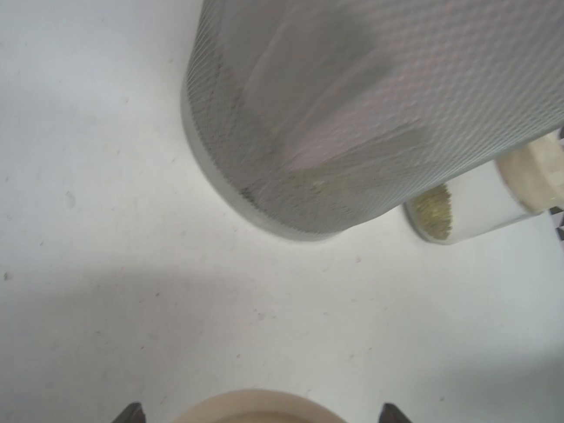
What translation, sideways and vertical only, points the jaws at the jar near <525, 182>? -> right: 0.214 metres / up: 0.030 metres
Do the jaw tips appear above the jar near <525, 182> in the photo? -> no
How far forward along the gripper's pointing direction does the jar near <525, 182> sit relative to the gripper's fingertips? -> 0.155 metres
